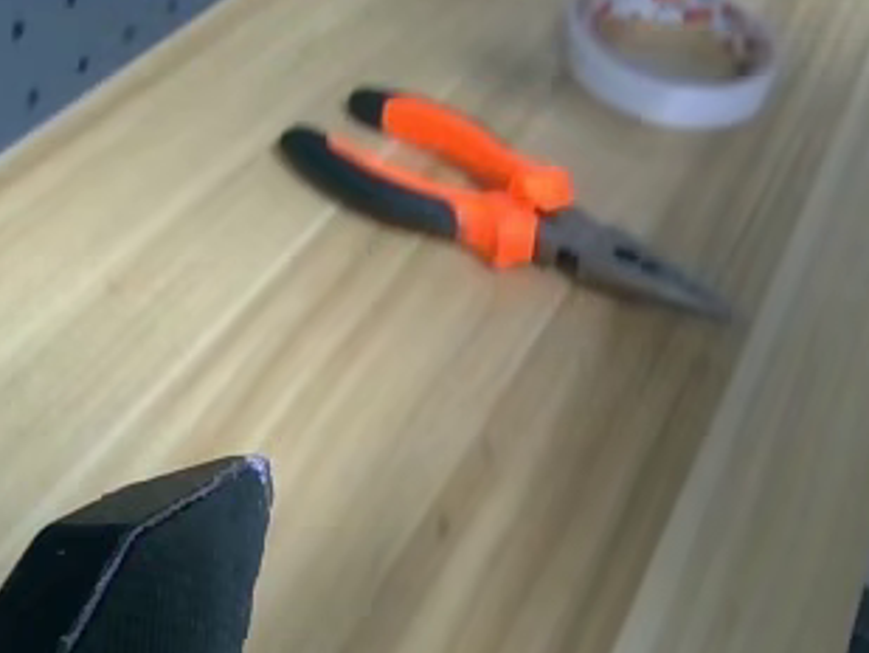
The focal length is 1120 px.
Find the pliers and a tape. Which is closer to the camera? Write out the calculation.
Pliers: pixel (524, 220), depth ~ 35.0 cm
Tape: pixel (673, 54), depth ~ 46.3 cm
Comparison: 35.0 < 46.3
Answer: pliers
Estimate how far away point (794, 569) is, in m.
0.300
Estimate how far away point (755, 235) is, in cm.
39.2
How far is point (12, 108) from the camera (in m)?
0.346
